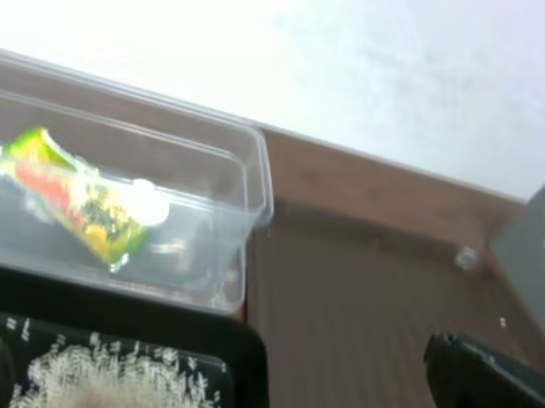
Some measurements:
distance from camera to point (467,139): 0.670 meters
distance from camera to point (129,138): 0.399 meters
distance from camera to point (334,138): 0.656 meters
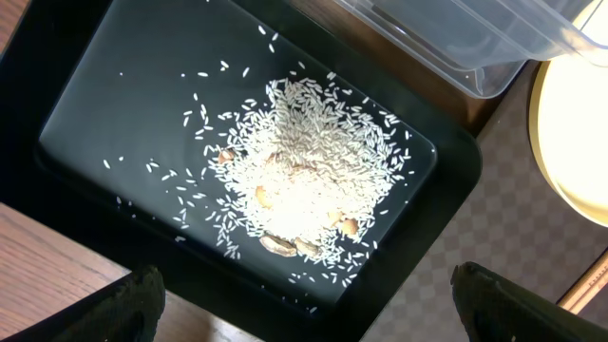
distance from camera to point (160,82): 0.208 meters
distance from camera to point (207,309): 0.195 meters
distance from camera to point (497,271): 0.251 meters
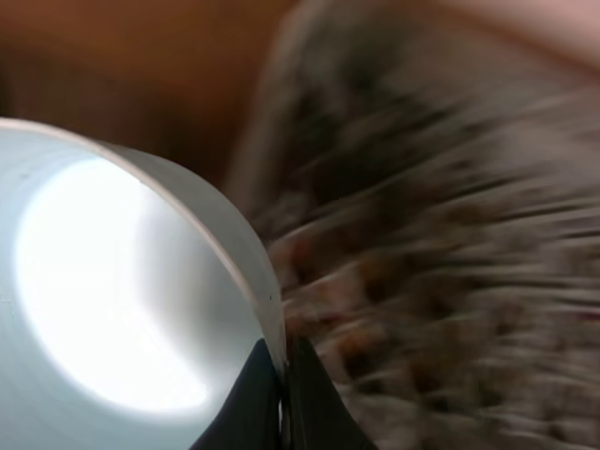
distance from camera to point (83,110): 0.276 meters
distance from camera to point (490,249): 0.338 meters
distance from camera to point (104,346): 0.140 meters
